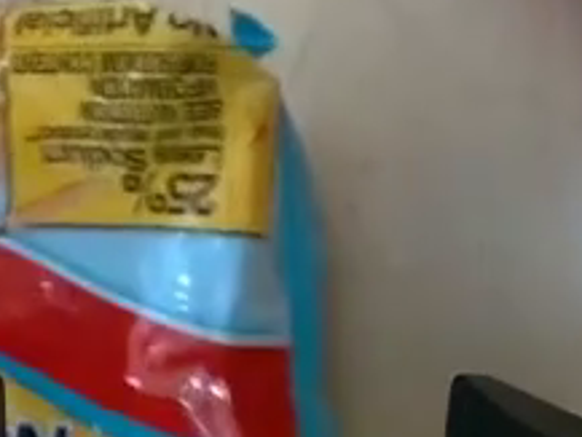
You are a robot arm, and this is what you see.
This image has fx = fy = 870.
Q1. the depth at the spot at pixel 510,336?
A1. 0.138 meters

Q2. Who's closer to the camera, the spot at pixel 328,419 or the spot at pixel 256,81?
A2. the spot at pixel 256,81

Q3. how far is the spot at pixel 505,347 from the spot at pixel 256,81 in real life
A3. 0.057 meters

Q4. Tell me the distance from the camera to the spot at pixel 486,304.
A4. 0.140 meters

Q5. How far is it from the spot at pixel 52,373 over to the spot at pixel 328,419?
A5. 0.045 meters

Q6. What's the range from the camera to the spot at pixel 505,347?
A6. 0.138 meters

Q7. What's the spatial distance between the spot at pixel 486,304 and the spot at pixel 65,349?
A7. 0.065 meters

